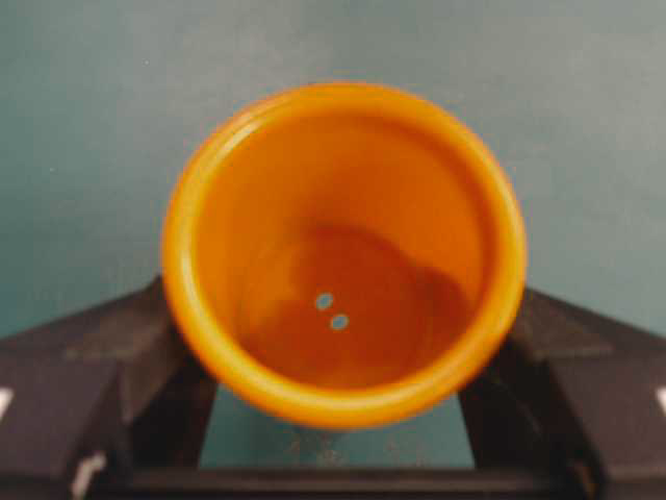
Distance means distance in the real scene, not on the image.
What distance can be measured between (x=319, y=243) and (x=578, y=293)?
0.491ft

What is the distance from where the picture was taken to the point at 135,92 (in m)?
0.29

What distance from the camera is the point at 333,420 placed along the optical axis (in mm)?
90

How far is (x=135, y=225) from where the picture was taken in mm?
270

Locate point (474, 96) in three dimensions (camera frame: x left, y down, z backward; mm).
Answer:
(-68, -66, -293)

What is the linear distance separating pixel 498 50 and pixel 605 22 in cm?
5.4

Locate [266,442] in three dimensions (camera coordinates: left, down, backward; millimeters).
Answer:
(20, 72, -242)

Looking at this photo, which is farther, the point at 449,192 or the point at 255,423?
the point at 255,423

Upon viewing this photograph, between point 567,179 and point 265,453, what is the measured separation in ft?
0.55

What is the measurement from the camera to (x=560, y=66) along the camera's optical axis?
0.30 m

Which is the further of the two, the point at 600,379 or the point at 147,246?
the point at 147,246

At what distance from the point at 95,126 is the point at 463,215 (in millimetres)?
213

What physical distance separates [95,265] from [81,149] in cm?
5.3

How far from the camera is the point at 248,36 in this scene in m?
0.30

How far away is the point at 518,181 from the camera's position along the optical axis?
0.917 feet

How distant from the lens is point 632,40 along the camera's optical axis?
0.30 metres

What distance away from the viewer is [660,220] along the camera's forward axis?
0.27m

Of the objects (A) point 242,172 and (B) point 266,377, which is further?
(A) point 242,172

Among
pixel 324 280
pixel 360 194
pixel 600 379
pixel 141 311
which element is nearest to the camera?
pixel 600 379

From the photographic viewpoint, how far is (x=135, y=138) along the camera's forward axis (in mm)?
283

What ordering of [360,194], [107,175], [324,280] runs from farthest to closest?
[107,175] → [324,280] → [360,194]

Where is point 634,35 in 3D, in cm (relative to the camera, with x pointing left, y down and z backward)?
(-14.5, -9.7, -30.4)
